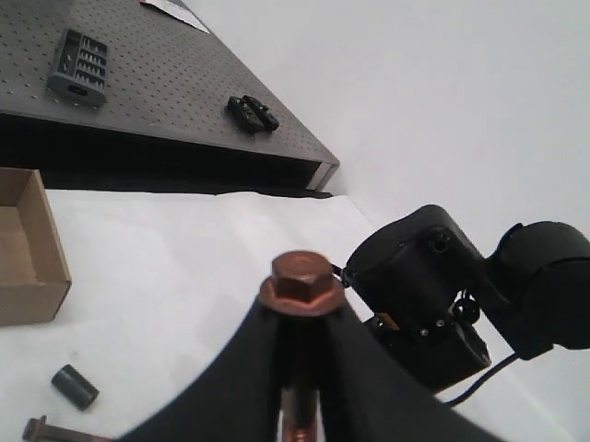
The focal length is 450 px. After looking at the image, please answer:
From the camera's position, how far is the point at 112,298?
1.507 feet

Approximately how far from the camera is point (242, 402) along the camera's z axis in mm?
69

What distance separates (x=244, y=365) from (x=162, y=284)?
0.457 m

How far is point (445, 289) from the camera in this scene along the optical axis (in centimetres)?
31.9

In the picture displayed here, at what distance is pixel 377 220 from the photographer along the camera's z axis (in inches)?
37.74

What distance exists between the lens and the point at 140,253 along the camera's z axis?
1.740ft

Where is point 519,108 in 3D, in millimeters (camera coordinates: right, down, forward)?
(372, -155, 764)

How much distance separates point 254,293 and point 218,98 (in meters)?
0.472

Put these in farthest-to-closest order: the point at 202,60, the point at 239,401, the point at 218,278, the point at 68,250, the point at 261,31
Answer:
the point at 261,31 > the point at 202,60 > the point at 218,278 > the point at 68,250 > the point at 239,401

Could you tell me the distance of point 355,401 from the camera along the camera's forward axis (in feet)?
0.229

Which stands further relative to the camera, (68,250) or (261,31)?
(261,31)

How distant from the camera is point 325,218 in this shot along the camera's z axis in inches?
34.76

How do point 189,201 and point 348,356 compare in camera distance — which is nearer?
point 348,356

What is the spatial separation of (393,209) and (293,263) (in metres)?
0.856

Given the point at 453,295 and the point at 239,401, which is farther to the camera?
the point at 453,295

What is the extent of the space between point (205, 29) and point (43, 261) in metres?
1.010

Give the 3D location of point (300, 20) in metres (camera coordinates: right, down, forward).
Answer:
(0.012, -0.429, 1.082)

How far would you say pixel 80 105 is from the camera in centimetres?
59.8

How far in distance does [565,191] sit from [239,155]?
1.735 ft

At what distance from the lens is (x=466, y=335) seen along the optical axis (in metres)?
0.325

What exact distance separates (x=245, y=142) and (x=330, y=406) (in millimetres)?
739

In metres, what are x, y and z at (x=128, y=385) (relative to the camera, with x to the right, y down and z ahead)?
(-0.145, 0.159, 0.398)

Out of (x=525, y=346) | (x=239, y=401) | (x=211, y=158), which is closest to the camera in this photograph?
(x=239, y=401)
